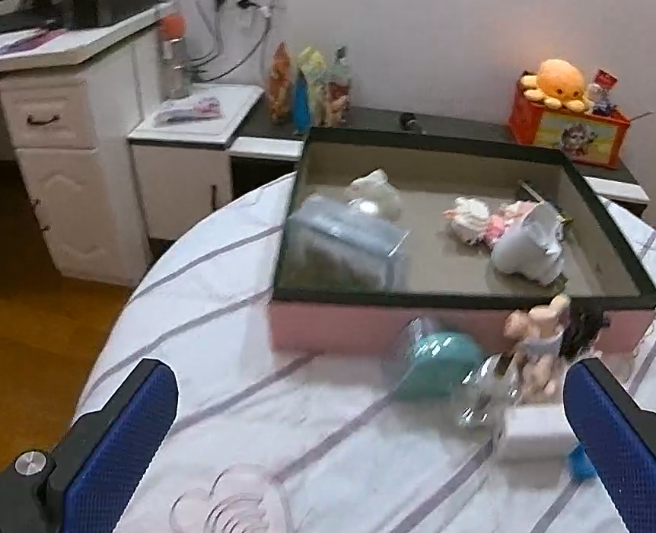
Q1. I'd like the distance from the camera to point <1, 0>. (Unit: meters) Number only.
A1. 1.119

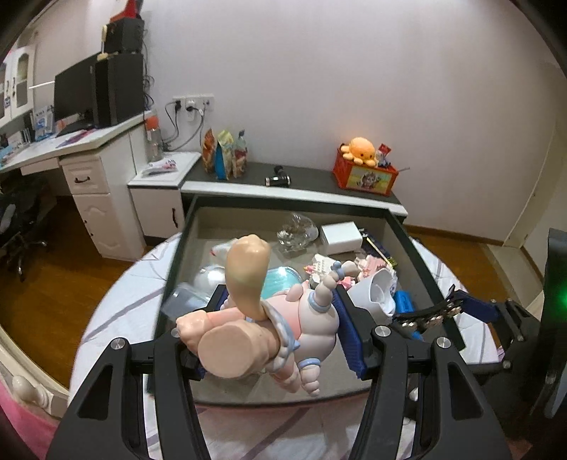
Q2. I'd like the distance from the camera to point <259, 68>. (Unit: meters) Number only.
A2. 0.894

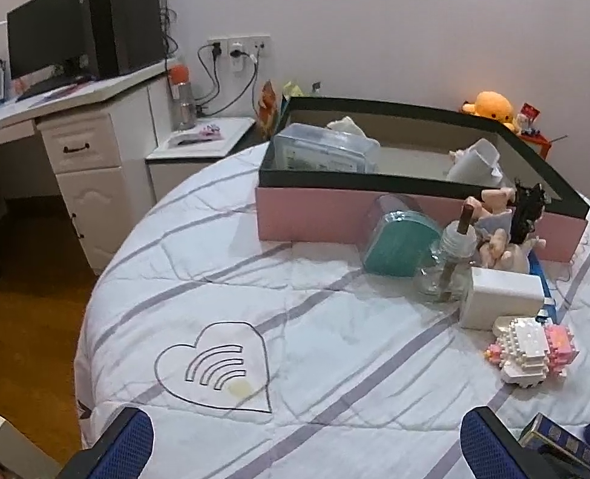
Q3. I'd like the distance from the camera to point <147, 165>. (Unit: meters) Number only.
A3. 1.229

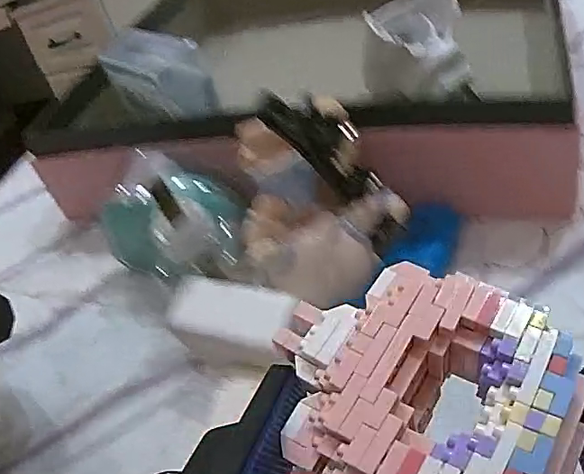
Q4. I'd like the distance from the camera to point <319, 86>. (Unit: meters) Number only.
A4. 0.336

